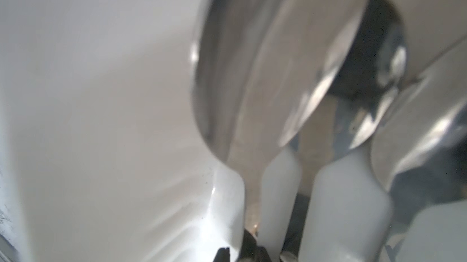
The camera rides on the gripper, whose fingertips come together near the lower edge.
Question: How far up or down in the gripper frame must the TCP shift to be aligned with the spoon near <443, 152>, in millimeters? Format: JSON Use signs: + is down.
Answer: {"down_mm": -62}

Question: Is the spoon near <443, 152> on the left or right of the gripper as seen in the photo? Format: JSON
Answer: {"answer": "right"}

